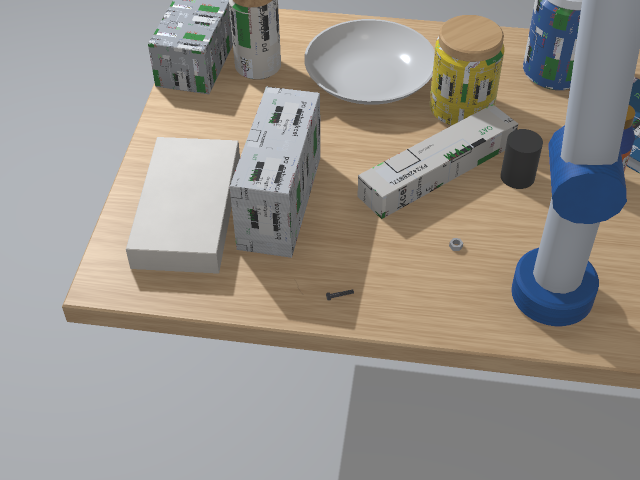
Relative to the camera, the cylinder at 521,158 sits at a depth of 105 cm.
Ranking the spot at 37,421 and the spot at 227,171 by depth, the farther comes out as the spot at 37,421.
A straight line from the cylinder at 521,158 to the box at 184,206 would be 37 cm long.
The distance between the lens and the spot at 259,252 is 102 cm.
